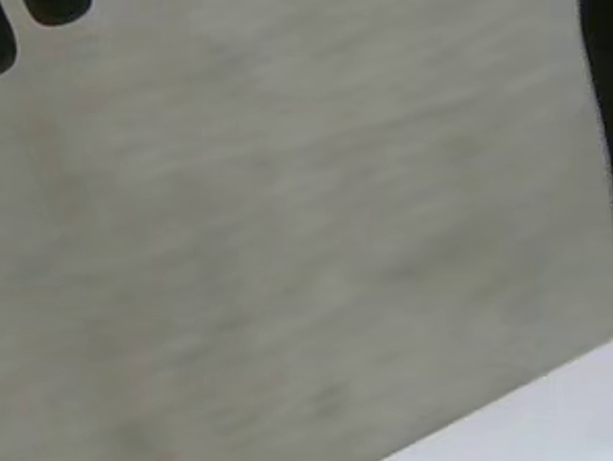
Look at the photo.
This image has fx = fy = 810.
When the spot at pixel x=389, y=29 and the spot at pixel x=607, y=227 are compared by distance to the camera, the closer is the spot at pixel x=389, y=29.
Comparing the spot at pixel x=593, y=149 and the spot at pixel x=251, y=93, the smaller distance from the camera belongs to the spot at pixel x=251, y=93.
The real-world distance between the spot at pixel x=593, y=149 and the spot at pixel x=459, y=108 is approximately 205 mm.
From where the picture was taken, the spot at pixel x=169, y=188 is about 675 mm away.
